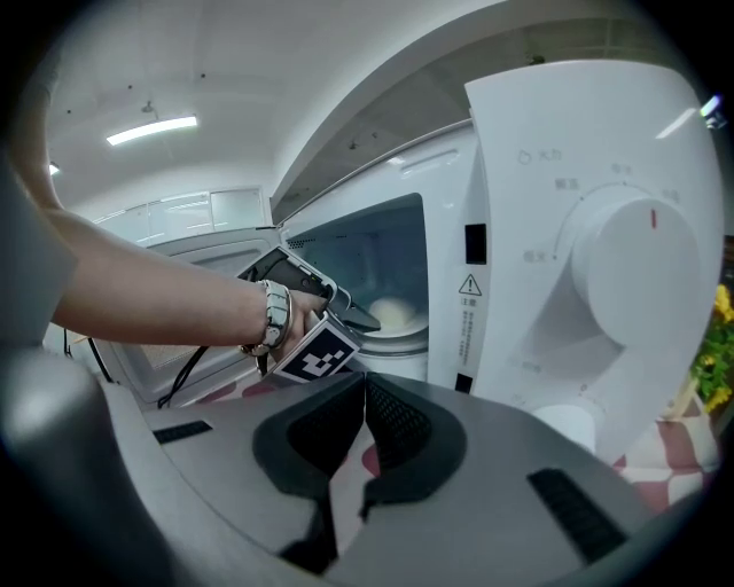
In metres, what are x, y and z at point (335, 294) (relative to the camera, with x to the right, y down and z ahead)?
(-0.033, 0.004, 0.175)

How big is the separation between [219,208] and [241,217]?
419mm

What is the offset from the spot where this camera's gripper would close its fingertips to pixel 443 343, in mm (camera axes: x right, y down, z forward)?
(63, -14, 14)

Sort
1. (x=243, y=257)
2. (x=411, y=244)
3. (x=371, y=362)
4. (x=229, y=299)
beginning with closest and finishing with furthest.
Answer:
(x=229, y=299) < (x=371, y=362) < (x=243, y=257) < (x=411, y=244)

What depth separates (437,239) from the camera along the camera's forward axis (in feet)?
0.34

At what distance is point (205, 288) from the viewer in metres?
0.10

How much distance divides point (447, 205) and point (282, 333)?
0.15 m

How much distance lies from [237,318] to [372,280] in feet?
1.30

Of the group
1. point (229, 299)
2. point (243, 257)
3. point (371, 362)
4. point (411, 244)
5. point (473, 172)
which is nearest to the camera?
point (473, 172)

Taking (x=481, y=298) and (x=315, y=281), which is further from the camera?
(x=315, y=281)

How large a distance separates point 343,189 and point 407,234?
28.5 centimetres

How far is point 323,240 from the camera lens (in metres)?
0.36

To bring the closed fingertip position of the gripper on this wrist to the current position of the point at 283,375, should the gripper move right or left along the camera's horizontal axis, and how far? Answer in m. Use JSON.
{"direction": "left", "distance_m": 0.053}

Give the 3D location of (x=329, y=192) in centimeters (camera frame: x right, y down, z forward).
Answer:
(-4.1, -10.6, 17.0)

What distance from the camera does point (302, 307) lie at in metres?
0.15

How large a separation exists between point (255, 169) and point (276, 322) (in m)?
3.77

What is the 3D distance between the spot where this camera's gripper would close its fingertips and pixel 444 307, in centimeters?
7.3

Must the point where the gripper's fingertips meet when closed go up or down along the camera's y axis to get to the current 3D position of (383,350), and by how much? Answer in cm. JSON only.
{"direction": "down", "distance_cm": 2.9}

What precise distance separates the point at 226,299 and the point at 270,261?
77 millimetres

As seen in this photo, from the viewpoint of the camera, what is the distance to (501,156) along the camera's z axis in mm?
42

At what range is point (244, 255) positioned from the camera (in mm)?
263

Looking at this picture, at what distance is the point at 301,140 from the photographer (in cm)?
157.2

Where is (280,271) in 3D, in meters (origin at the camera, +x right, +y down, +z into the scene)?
(-0.096, -0.021, 0.178)

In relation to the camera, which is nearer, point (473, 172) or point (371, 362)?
point (473, 172)

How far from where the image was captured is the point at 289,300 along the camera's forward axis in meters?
0.14

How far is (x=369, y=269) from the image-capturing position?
480mm

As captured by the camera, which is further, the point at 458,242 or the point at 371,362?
the point at 371,362
